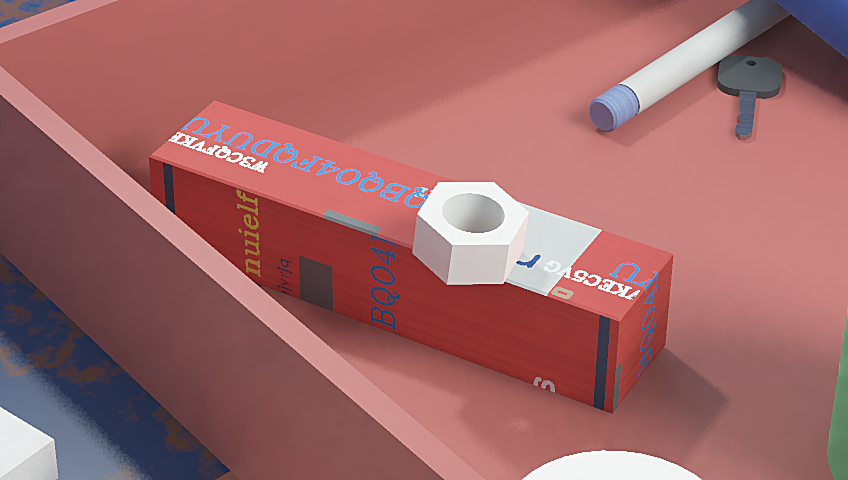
Estimate the distance between the camera and the spot at pixel (52, 0). Measure in centimeters. Digits only.
100.9
Say how far the key @ (748, 86) is from the nut @ (470, 233). Measure in centimeters. Digits only.
21.3
In this picture, how far from the camera is the nut @ (470, 233)? Measure in centimeters. Digits only.
77.7
which one closer to camera, the spot at pixel (193, 254) or the key @ (748, 86)?
spot at pixel (193, 254)
how far between the spot at pixel (571, 166) and the box @ (368, 271)
Measure in centimeters. Digits only.
12.4
